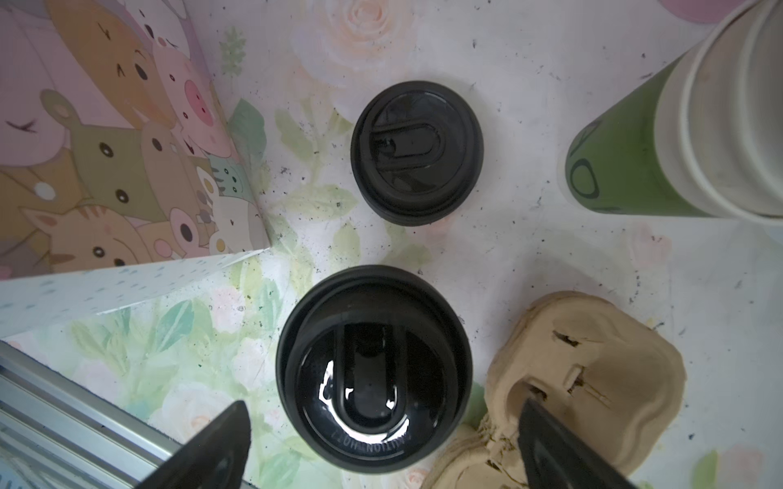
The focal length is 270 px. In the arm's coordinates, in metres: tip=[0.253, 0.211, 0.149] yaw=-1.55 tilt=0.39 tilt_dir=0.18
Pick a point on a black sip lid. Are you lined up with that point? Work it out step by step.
Black sip lid: at (417, 143)
Going straight down, the gripper lands at: (383, 390)
Gap right in the picture ~ 0.017 m
Gap up in the picture ~ 0.111 m
Picture right, in the arm's axes = (cos(yaw), sin(yaw)) = (cos(-1.55), sin(-1.55)) = (0.021, -1.000)
Picture up, in the arm's axes = (-sin(yaw), cos(yaw)) = (1.000, 0.021)
Move = gap right * picture right + gap up * picture up = 0.017 * (0.021, -1.000) + 0.111 * (1.000, 0.021) = (0.111, -0.015) m
Target = tip + move = (0.253, 0.211) + (0.111, -0.015) = (0.364, 0.196) m
Length of the move = sqrt(0.111**2 + (-0.015)**2) = 0.112 m
Lined up (within 0.02 m)? 0.112 >= 0.02, so no
